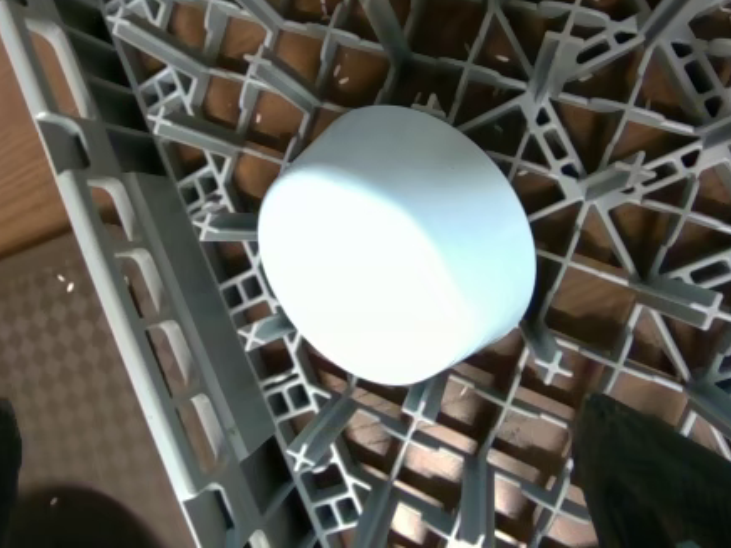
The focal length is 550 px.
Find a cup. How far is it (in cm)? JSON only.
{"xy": [394, 245], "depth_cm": 18.7}
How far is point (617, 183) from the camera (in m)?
0.231
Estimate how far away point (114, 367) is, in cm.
36.2
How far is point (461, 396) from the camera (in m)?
0.288
